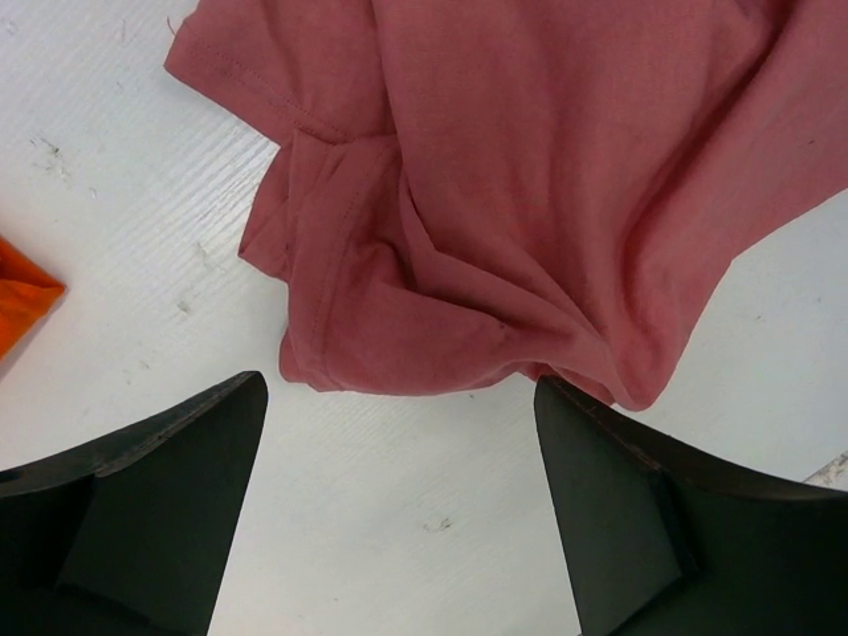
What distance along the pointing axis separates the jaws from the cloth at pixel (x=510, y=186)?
~97 mm

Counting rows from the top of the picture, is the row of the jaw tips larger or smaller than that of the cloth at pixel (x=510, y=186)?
larger

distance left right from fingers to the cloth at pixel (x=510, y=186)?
right: 42 mm

